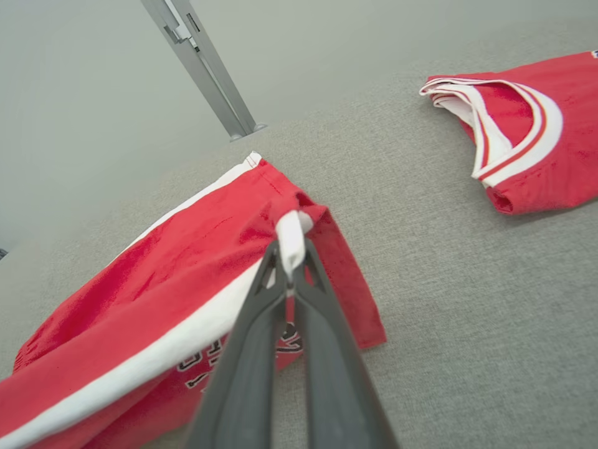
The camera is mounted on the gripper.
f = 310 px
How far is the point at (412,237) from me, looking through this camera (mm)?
The point at (412,237) sits about 234 millimeters away.
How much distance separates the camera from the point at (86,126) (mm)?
Roughly 709 millimeters from the viewpoint.
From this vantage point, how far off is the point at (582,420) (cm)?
I'd estimate 14.8 centimeters.
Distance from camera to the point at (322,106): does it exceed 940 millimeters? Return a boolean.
False
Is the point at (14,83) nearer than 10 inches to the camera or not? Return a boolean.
False
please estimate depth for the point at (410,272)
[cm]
I'd say 21.8 centimeters.
